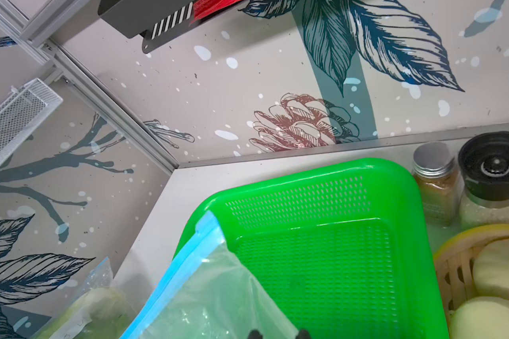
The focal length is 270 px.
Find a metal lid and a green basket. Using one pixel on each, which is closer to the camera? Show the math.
Metal lid: at (433, 158), depth ≈ 30.6 cm
Green basket: at (325, 230), depth ≈ 45.0 cm
Compare the depths: 30.6 < 45.0
Closer: metal lid
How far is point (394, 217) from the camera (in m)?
0.382
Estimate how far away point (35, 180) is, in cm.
59.6
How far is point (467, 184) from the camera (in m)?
0.278
